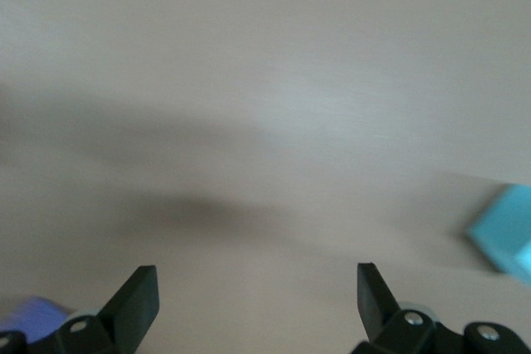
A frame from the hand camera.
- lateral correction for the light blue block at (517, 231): Right 19.4 cm
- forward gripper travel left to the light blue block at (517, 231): 9.2 cm
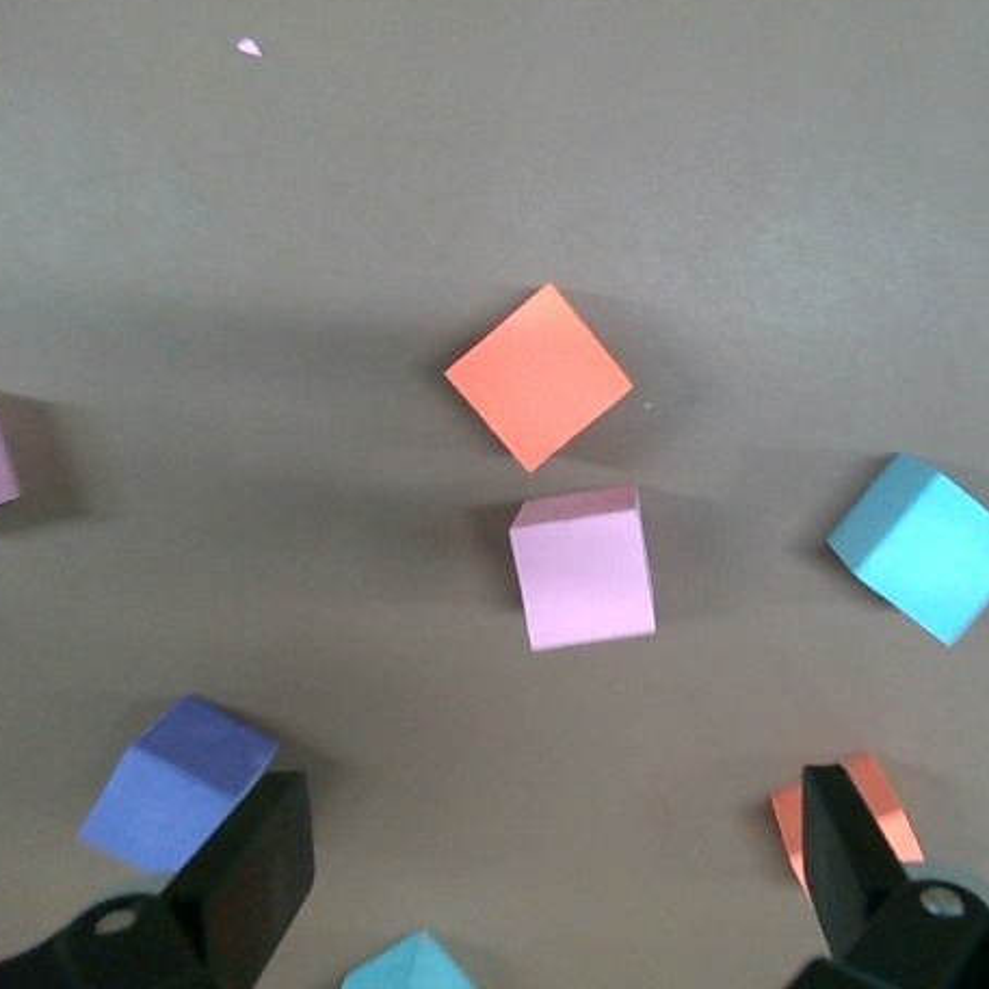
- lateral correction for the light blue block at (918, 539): Right 15.2 cm
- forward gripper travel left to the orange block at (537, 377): 21.7 cm
